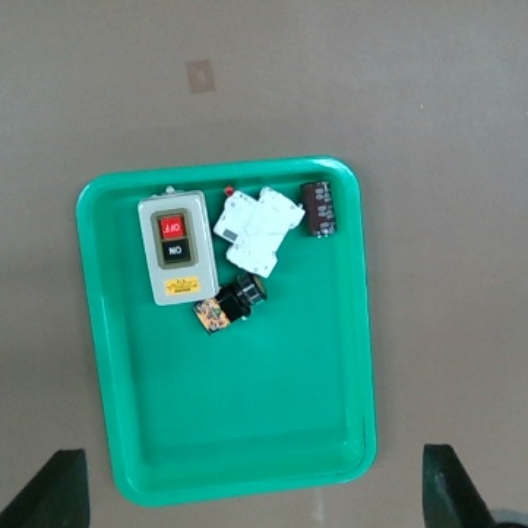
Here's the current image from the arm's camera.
How deep is the green tray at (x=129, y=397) relative to the fingertips, in the gripper's pointing direction, in cm? Digits only.
Answer:
38.8
Camera view: the green tray left or right of the gripper?
Answer:
left
